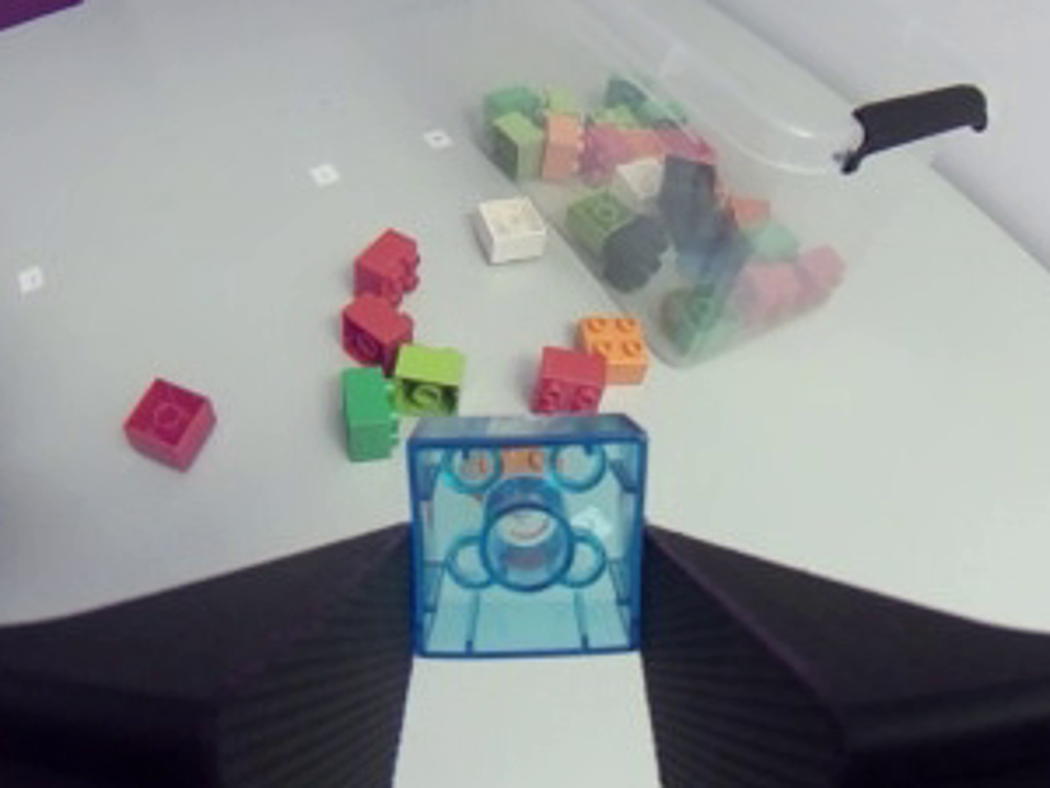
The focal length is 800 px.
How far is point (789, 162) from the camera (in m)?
0.28
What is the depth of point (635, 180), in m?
0.38
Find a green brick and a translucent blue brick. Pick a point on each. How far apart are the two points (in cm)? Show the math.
Green brick: at (365, 390), depth ≈ 35.2 cm
Translucent blue brick: at (526, 485), depth ≈ 10.0 cm
Gap in the image plane ≈ 7.6 cm
Depth gap = 35.2 - 10.0 = 25.2 cm
Straight-line distance = √(gap in the image plane² + depth gap²) = √(7.6² + 25.2²) = 26.3 cm
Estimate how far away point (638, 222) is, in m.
0.40
